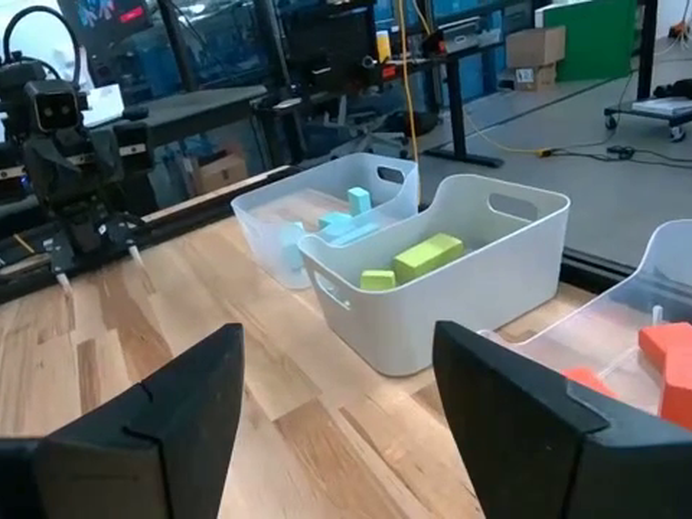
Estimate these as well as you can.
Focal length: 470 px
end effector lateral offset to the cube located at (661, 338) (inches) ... 8.7 to the right
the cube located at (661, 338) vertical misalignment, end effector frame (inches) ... 3.7 down
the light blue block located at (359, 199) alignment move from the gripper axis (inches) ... 2.2 to the right / 2.6 down
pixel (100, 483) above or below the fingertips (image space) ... below
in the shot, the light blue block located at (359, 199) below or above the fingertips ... above
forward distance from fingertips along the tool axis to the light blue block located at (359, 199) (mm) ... 430
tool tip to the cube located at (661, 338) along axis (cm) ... 16.5
